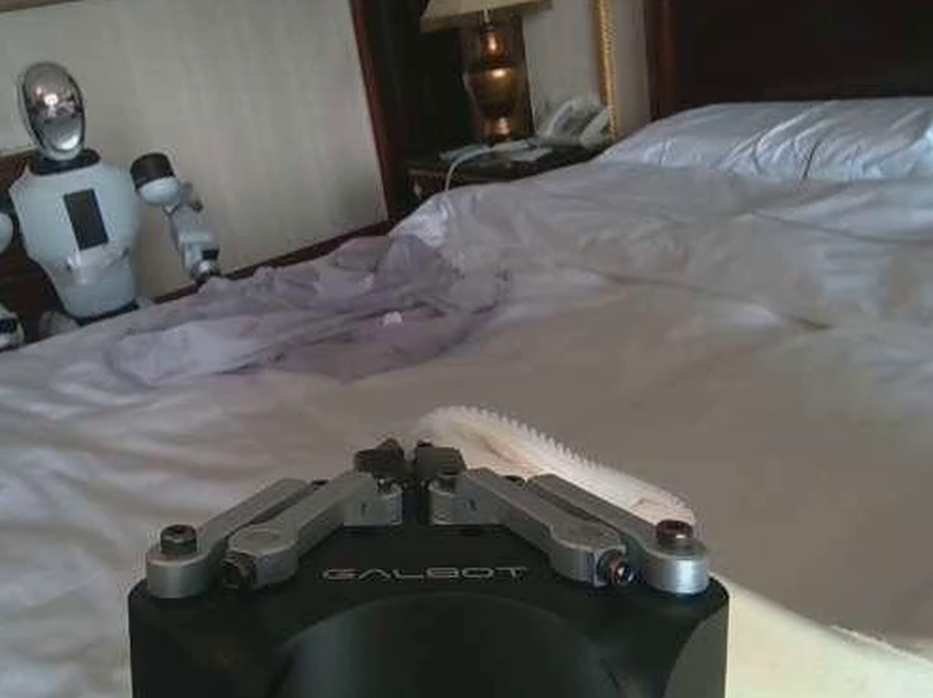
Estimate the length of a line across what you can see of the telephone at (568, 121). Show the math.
Physical size: about 21.1 cm
Endpoints: (539, 121), (609, 121)
Size in pixels = 609 - 539 = 70 px
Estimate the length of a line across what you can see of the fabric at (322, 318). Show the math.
Physical size: about 62.8 cm
Endpoints: (122, 373), (493, 272)
Size in pixels = sqrt((493 - 122)^2 + (373 - 272)^2) = 385 px
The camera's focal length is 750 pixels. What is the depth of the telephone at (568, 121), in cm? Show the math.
Depth = focal length * physical size / size in pixels = 750 * 21.1 / 70 = 226.1 cm
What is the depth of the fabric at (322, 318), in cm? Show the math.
Depth = focal length * physical size / size in pixels = 750 * 62.8 / 385 = 122.3 cm
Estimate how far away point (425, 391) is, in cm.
91.8
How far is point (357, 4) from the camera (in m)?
3.54
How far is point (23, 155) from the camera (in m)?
2.61
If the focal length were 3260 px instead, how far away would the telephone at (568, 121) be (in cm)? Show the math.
Depth = focal length * physical size / size in pixels = 3260 * 21.1 / 70 = 982.7 cm
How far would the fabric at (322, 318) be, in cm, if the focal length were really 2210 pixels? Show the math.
Depth = focal length * physical size / size in pixels = 2210 * 62.8 / 385 = 360.5 cm
